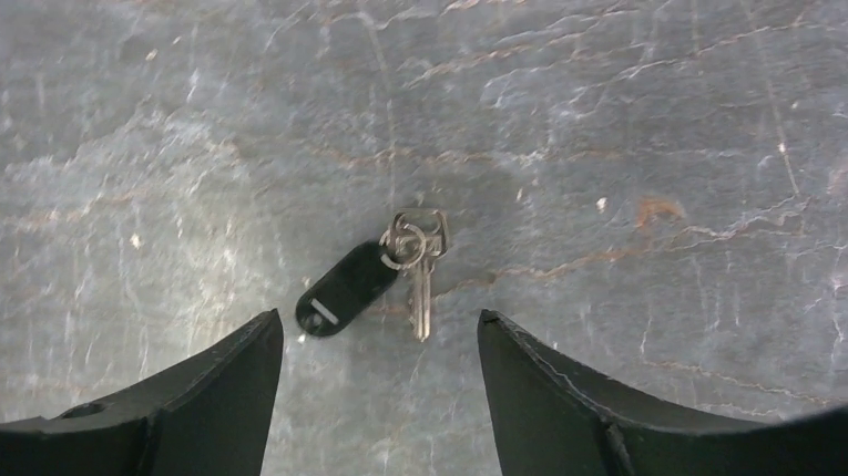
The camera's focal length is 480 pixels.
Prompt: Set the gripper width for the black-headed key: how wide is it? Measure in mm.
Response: About 21 mm

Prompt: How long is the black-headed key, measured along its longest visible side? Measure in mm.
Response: About 44 mm

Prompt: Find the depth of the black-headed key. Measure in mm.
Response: About 192 mm

